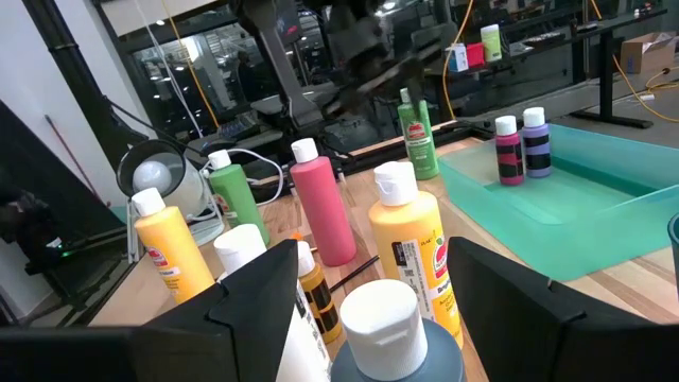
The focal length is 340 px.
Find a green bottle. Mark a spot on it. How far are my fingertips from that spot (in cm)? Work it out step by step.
Where the fingertips would meet: pixel (380, 249), depth ≈ 10.9 cm
Green bottle: pixel (234, 197), depth ≈ 50.9 cm
Ahead = object depth − fingertip depth = 50.9 − 10.9 = 40.0 cm
Right of the fingertips ≈ -17.6 cm
Down from the fingertips ≈ -0.8 cm
Distance = √(ahead² + right² + down²) = √(40.0² + (-17.6)² + (-0.8)²) = 43.7 cm
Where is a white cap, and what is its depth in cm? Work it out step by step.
Position in the image: (380, 316)
Edges: (347, 340), (421, 321)
Span in pixels = √((421 − 347)² + (340 − 321)²) = 76 px
True span ≈ 2.8 cm
Distance = focal length × true span / span in pixels = 340 × 2.8 / 76 = 12.5 cm
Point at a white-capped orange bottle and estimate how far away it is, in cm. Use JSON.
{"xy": [161, 227], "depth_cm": 37.2}
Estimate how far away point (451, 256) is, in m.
0.103
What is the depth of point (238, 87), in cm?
382.0
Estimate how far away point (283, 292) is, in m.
0.087
